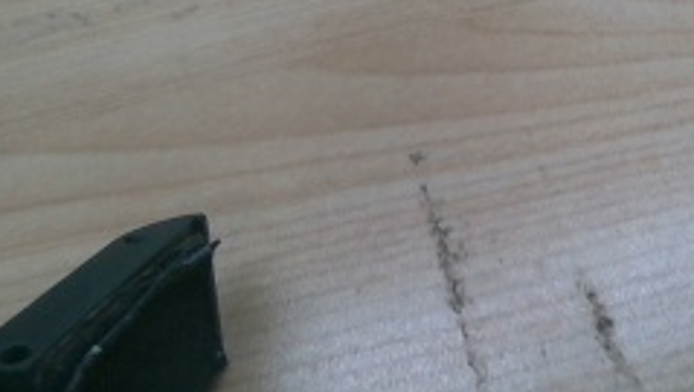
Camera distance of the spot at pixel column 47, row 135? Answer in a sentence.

The depth of the spot at pixel column 47, row 135 is 4.9 in.

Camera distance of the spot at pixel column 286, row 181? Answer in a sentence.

The depth of the spot at pixel column 286, row 181 is 4.5 in.

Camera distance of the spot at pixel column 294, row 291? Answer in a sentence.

The depth of the spot at pixel column 294, row 291 is 4.1 in.

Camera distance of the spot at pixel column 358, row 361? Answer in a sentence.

The depth of the spot at pixel column 358, row 361 is 3.8 in.

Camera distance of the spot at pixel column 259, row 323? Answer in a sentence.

The depth of the spot at pixel column 259, row 323 is 4.0 in.

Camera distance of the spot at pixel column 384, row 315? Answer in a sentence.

The depth of the spot at pixel column 384, row 315 is 3.9 in.

